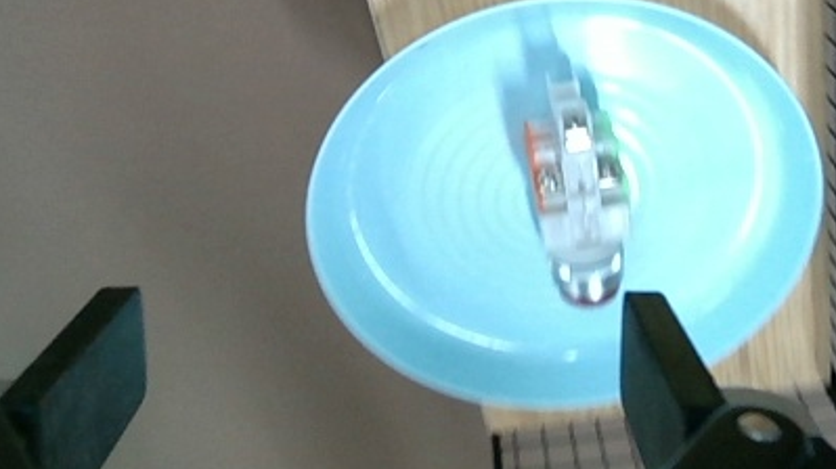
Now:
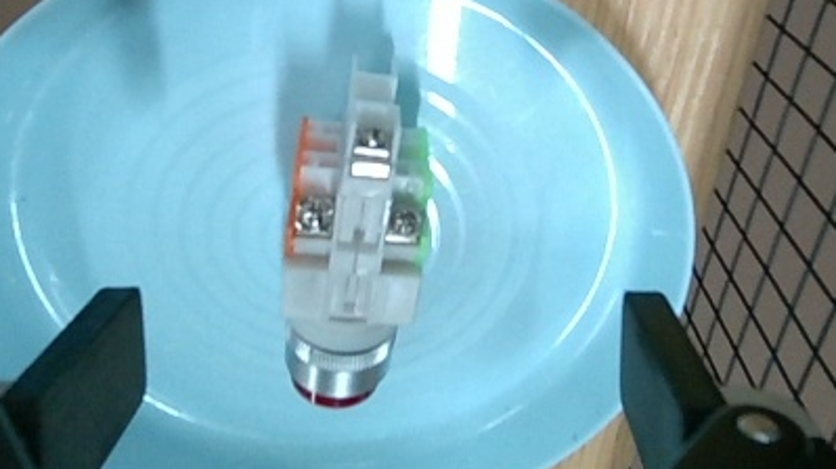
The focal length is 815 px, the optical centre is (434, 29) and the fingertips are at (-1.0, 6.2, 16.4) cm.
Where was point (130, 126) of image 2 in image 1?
[415, 154]
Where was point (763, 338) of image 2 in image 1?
out of view
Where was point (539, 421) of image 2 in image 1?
[747, 294]
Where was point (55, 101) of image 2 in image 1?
[367, 151]
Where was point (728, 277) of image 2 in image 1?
out of view
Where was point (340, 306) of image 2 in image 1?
[581, 236]
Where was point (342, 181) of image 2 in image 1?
[562, 155]
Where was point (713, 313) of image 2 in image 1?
out of view
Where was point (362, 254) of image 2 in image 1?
[587, 198]
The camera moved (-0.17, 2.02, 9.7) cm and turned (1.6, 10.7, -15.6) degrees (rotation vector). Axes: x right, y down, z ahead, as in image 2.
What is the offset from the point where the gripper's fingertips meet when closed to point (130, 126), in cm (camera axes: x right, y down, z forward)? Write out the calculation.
In image 1: (415, 154)
Lens distortion: small
Without the rotation = (415, 154) rotated by (-1.6, -10.7, 15.6) degrees = (224, 150)
Parallax in x = 224 - 130 = 94 px
Pixels from centre = 224 - 434 = -210 px
Depth = (focal length × move right - pixels from centre × move ahead) / parallax = (815 × (-0.17) - (-210) × 9.7) / 94 = (-138.55 - (-2037)) / 94 = 1898.45 / 94 = 20.2 cm
Right of the camera = (x - centre x) × depth / focal length = (130 - 434) × 20.2 / 815 = -7.5 cm
Down from the camera = (y - centre y) × depth / focal length = (126 - 29) × 20.2 / 815 = 2.4 cm
From the fingertips = (right, down, depth) - fingertips = (-7.5, 2.4, 20.2) - (-1.0, 6.2, 16.4) = (-6.5, -3.8, 3.8) cm
Between the fingers? no
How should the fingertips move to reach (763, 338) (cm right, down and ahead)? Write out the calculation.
In image 1: out of view, so can't triangulate
Estimated depth ≈ 19.4 cm
Right of the camera = (x - centre x) × depth / focal length = (763 - 434) × 19.4 / 815 = 7.8 cm
Down from the camera = (y - centre y) × depth / focal length = (338 - 29) × 19.4 / 815 = 7.4 cm
From the fingertips = (right, down, depth) - fingertips = (7.8, 7.4, 19.4) - (-1.0, 6.2, 16.4) = (8.8, 1.2, 3.0) cm
Between the fingers? no
